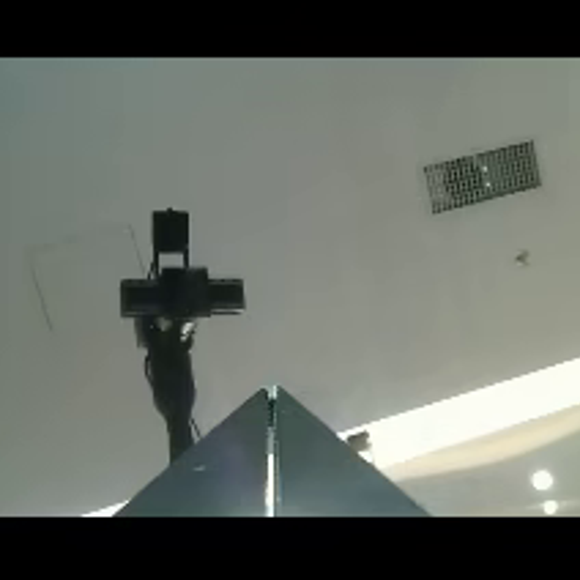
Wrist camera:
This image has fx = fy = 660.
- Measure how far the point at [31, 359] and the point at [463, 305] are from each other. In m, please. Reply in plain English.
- The point at [31, 359] and the point at [463, 305] are 0.294 m apart.
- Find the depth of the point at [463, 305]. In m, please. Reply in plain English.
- The point at [463, 305] appears at a camera distance of 0.468 m.
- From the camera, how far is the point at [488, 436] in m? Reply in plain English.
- In camera coordinates, the point at [488, 436] has a depth of 0.484 m.
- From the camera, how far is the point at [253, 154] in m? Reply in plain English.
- The z-distance from the camera to the point at [253, 154] is 0.419 m.
